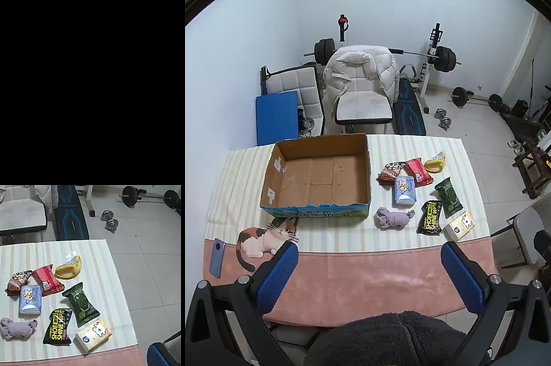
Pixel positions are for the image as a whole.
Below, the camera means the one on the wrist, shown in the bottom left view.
The cream tissue pack located at (93,334) from the blue tissue pack located at (30,299), distance (cm)? Number only.
22.8
How wide is the blue tissue pack located at (30,299) where the fingers would close on it (cm)? Number only.
7.2
